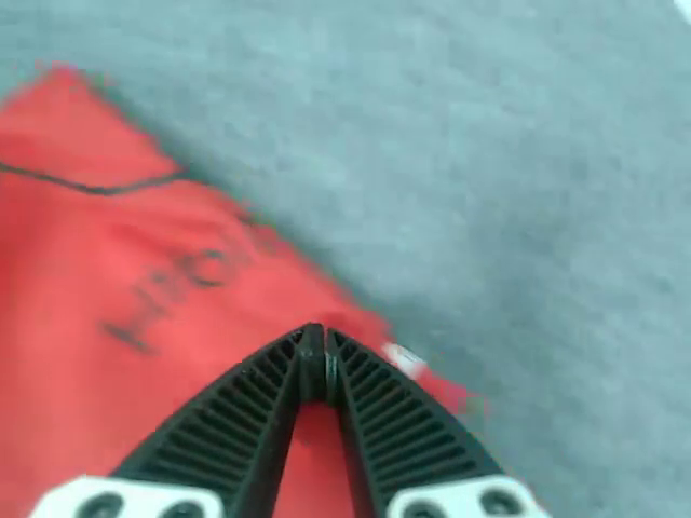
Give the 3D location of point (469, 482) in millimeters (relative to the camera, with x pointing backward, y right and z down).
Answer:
(-78, 18, 36)

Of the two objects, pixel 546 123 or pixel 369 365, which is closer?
pixel 369 365

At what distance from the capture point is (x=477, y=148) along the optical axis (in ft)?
0.59

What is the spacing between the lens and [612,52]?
19.2cm

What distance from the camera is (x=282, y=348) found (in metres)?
0.12

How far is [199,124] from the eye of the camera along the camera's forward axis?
16.0 cm

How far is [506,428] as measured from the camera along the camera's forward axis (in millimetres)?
173

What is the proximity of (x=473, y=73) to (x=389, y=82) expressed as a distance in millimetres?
33

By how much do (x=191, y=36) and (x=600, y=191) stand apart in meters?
0.16

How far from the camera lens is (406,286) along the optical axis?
16.9 centimetres

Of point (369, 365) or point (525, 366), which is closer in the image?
point (369, 365)

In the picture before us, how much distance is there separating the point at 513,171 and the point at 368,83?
0.06 m

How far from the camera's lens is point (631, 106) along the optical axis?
0.19m

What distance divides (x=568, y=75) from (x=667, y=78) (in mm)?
45

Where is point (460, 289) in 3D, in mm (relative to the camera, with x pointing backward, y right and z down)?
(-173, 37, 11)

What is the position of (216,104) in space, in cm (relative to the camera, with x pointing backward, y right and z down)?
(-16.2, -4.6, -5.2)

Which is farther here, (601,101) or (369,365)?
(601,101)

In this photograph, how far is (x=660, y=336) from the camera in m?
0.19

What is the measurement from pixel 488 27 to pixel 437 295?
0.10 m

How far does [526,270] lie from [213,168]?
0.380 ft

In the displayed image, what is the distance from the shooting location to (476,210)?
176 millimetres
